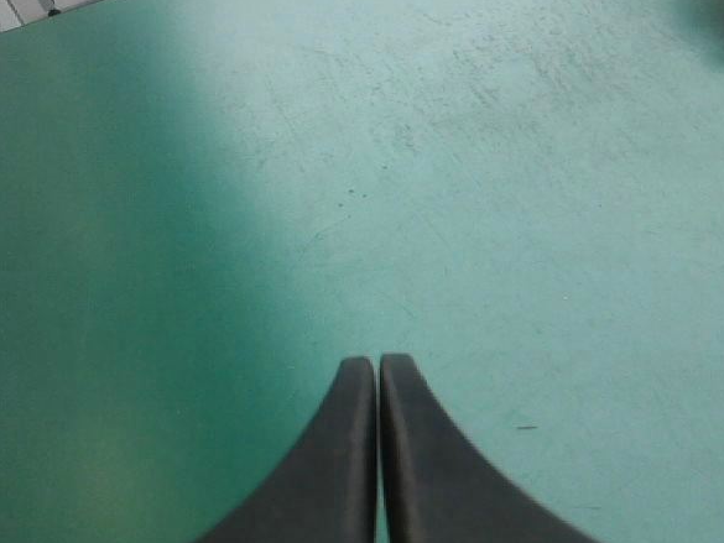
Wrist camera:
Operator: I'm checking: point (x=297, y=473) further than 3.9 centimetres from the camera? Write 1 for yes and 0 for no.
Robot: 1
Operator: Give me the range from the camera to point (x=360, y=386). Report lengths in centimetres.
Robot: around 10.2 centimetres
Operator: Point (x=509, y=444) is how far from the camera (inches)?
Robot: around 10.7 inches
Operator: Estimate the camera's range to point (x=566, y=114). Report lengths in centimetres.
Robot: around 40.9 centimetres
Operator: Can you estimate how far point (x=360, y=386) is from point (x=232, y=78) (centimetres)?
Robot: around 46.0 centimetres
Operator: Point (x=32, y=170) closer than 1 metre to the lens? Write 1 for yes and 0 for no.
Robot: 1
